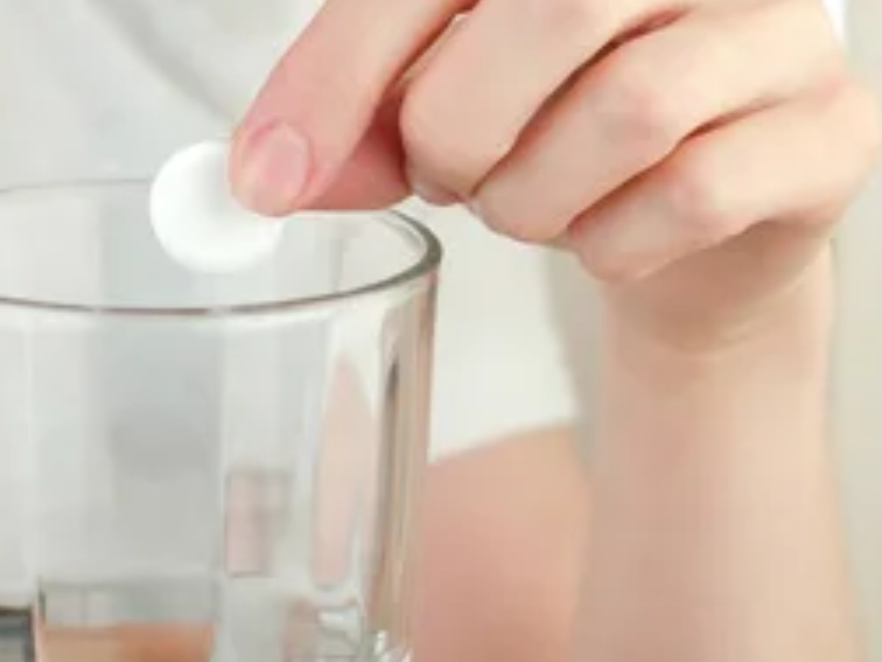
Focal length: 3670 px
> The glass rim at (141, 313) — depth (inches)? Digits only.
20.0
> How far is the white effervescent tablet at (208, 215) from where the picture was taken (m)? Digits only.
0.547
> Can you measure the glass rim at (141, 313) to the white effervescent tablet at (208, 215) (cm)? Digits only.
4.4
